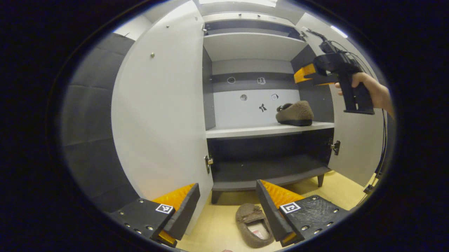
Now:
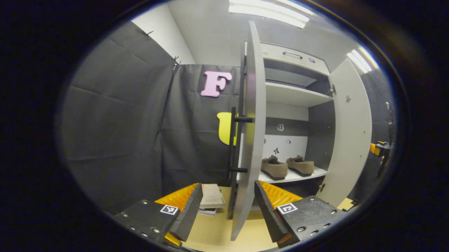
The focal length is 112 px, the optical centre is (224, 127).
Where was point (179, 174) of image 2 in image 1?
hidden
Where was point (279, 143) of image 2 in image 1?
[264, 98]
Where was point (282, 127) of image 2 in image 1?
[264, 81]
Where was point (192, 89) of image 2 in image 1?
hidden
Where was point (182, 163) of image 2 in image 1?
hidden
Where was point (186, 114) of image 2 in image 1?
hidden
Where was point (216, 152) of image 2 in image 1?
hidden
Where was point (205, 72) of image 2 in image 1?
hidden
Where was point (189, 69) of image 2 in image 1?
hidden
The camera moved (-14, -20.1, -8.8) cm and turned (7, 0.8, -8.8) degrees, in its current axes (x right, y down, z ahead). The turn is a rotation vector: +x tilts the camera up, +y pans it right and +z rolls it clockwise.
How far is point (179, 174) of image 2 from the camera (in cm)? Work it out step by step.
In image 1: hidden, so can't triangulate
Depth by eye ≈ 97.4 cm
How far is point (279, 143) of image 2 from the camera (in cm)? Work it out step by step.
In image 1: (264, 98)
Lens distortion: too large to triangulate
Depth by eye ≈ 70.1 cm
